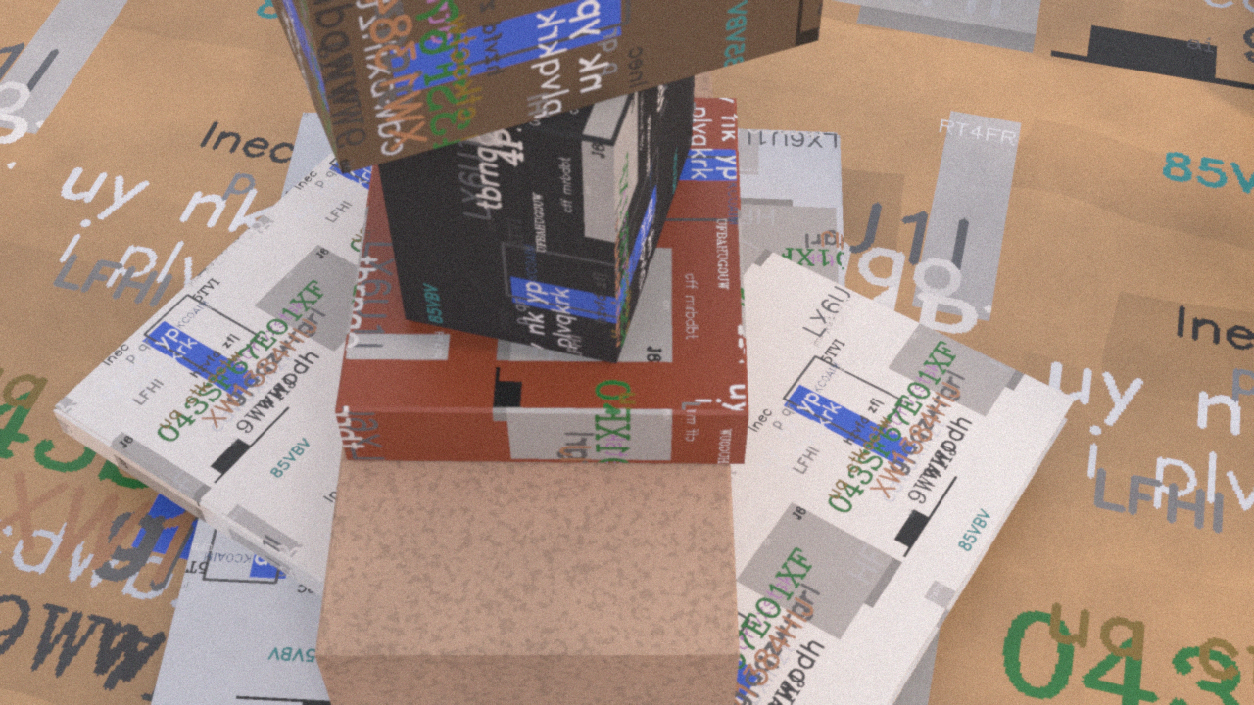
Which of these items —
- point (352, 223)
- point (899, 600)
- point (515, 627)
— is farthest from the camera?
point (352, 223)

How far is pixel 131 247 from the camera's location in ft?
1.620

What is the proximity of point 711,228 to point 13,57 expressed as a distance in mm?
297

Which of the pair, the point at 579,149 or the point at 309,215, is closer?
the point at 579,149

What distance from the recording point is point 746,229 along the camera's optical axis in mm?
478

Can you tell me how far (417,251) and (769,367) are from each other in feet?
0.432

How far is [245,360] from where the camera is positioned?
1.426ft

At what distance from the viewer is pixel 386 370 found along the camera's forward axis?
34.5 centimetres

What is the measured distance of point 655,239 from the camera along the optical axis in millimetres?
363

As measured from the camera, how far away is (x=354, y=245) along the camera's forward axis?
460 mm

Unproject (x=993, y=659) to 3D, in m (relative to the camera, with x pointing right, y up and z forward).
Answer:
(0.093, -0.078, 0.408)

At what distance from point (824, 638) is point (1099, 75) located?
0.823 ft

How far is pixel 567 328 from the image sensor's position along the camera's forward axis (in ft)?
1.115

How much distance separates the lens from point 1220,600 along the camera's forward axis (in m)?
0.418

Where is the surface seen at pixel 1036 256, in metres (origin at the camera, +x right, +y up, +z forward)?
(0.125, 0.029, 0.491)

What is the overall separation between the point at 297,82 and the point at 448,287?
0.225 m

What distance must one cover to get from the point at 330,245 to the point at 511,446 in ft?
0.447

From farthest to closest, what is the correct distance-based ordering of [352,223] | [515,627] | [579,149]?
[352,223] > [515,627] > [579,149]

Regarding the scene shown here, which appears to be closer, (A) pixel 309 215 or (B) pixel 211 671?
(B) pixel 211 671

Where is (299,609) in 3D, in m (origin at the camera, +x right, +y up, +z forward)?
(-0.082, -0.064, 0.400)

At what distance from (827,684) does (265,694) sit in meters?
0.134

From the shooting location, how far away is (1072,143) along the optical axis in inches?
20.48
